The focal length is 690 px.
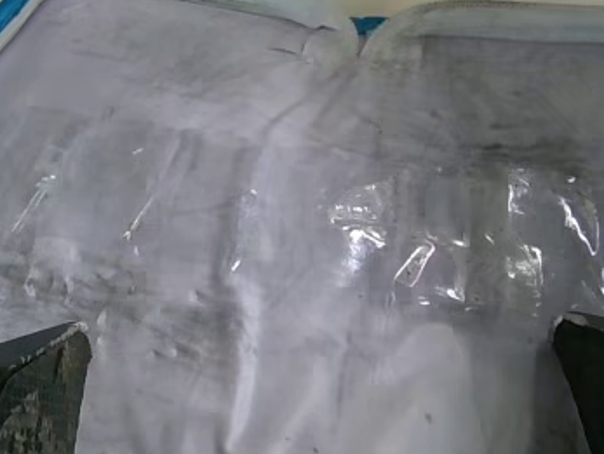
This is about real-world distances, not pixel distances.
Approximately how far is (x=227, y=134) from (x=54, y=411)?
72 millimetres

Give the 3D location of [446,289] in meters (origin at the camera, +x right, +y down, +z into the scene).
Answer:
(0.023, 0.010, 0.112)

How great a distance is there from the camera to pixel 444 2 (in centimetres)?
17.6

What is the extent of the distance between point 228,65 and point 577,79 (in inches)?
3.10

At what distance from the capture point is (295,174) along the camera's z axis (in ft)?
0.430

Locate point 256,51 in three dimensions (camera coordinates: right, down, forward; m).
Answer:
(-0.011, -0.041, 0.164)

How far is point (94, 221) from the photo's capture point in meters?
0.119

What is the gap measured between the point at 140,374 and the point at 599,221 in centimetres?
8.4

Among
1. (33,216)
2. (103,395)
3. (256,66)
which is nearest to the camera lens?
(103,395)

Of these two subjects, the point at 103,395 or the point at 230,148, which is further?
the point at 230,148

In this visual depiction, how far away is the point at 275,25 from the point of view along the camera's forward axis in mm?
174

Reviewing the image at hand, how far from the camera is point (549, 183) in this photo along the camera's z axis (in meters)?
0.133

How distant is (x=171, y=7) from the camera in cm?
17.7

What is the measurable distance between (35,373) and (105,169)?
59mm

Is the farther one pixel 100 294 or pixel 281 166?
pixel 281 166

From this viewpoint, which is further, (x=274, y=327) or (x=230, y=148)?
(x=230, y=148)

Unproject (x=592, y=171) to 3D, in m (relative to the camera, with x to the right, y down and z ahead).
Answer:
(0.056, -0.011, 0.136)

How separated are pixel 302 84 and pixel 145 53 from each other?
0.124ft

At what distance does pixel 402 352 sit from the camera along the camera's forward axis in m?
0.103

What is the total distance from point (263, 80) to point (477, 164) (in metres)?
0.051

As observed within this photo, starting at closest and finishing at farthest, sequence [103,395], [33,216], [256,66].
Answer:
[103,395]
[33,216]
[256,66]

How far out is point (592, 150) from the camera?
0.464ft

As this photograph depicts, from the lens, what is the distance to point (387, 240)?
12.0 centimetres
